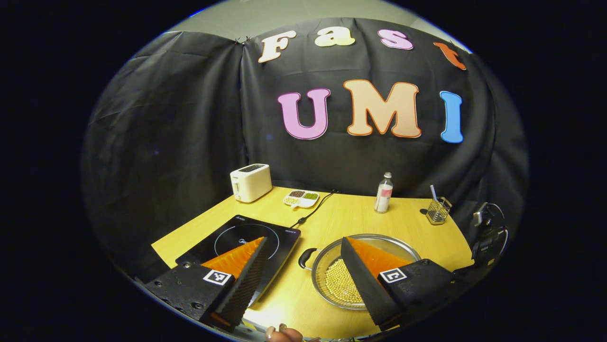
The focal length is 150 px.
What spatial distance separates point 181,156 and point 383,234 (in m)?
0.91

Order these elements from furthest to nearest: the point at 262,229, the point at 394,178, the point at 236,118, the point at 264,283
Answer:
the point at 236,118, the point at 394,178, the point at 262,229, the point at 264,283

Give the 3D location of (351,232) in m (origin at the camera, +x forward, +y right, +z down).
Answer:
(0.463, 0.160, 0.220)

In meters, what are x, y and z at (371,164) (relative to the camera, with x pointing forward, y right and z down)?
(0.667, 0.318, -0.055)

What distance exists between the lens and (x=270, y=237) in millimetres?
391

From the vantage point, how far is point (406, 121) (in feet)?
1.69

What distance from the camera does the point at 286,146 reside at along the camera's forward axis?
826 mm

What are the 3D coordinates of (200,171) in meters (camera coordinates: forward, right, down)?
(0.648, -0.530, -0.021)

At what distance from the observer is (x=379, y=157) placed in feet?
2.10

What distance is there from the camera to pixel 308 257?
297 mm

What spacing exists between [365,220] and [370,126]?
45.3cm

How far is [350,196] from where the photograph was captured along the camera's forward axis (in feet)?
2.33

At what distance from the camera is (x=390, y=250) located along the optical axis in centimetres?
29.9

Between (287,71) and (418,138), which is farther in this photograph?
(287,71)

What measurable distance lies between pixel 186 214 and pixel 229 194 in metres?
0.32

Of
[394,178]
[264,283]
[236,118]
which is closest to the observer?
[264,283]

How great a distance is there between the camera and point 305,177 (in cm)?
84.5

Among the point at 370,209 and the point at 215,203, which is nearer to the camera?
the point at 370,209

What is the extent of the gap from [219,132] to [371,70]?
868 mm

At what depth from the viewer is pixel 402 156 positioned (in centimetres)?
58.6

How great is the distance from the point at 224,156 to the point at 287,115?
444mm

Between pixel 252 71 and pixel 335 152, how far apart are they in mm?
796
